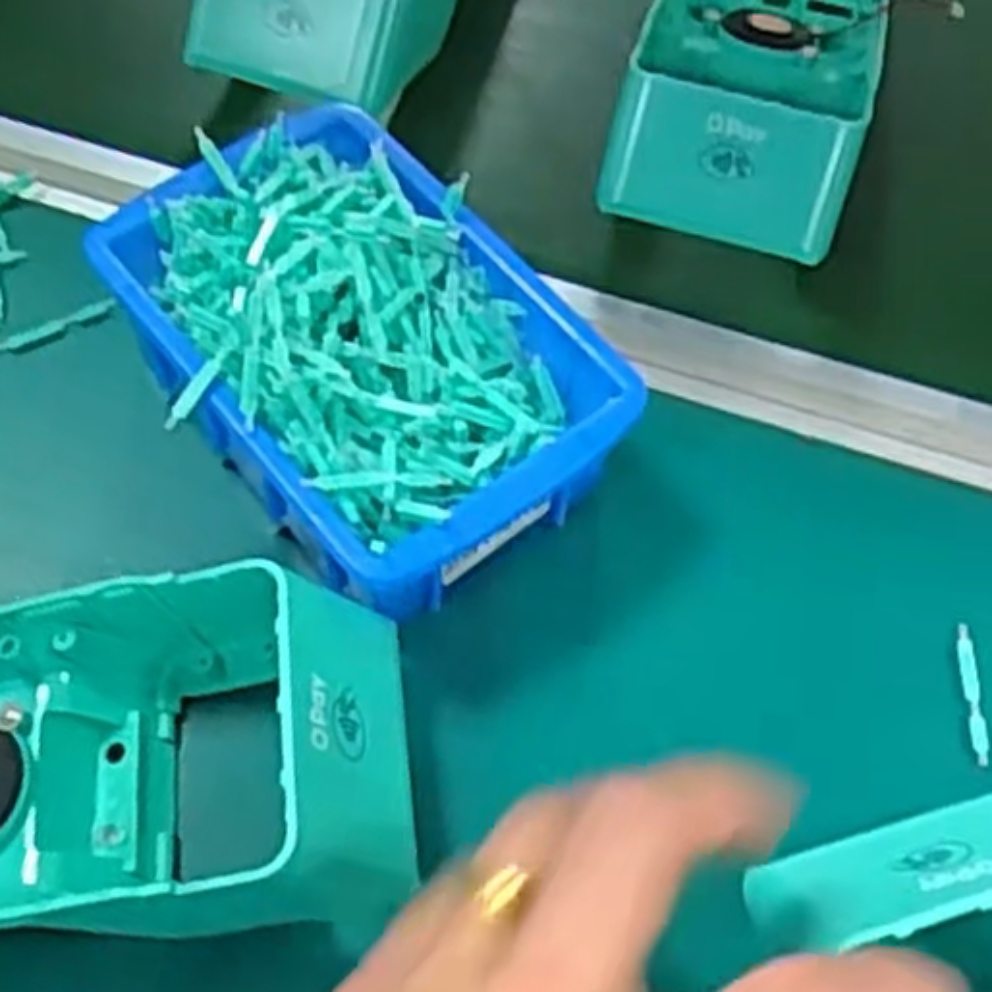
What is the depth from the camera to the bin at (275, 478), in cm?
38.8
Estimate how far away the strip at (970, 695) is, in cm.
37.5
